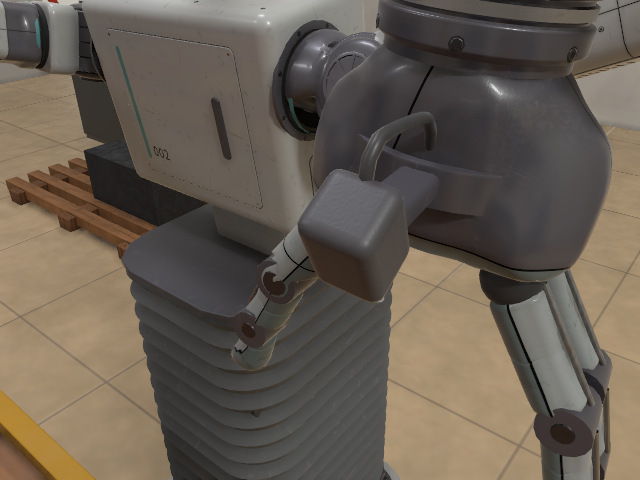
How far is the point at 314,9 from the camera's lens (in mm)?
613

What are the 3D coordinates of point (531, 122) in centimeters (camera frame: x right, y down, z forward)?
(5.4, -3.0, 14.6)

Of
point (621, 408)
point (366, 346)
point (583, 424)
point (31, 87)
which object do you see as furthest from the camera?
point (31, 87)

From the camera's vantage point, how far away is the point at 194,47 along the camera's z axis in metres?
0.646

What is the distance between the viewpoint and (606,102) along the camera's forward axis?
4.208m

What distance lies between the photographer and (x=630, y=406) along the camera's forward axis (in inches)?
71.05

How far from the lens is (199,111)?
70.4 centimetres

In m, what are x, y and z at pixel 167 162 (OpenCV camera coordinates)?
(-0.218, -0.111, 0.816)

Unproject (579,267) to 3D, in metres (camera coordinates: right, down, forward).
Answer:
(1.152, 0.122, 2.531)

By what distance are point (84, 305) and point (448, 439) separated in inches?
59.83

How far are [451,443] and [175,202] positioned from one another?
1.735m

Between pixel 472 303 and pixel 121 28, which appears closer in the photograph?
pixel 121 28

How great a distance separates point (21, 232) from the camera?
289.4 cm

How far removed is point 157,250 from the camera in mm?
890

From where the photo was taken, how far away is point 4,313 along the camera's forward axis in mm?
2286

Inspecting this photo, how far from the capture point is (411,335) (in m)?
2.130

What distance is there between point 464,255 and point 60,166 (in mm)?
3708

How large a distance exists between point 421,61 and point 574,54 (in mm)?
38

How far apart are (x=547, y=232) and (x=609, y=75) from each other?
461.9 centimetres

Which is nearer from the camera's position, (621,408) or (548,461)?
(548,461)

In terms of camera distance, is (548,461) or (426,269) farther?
(426,269)

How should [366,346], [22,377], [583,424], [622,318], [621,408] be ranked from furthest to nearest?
[622,318], [22,377], [621,408], [366,346], [583,424]

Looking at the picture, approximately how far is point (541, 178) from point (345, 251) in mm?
68
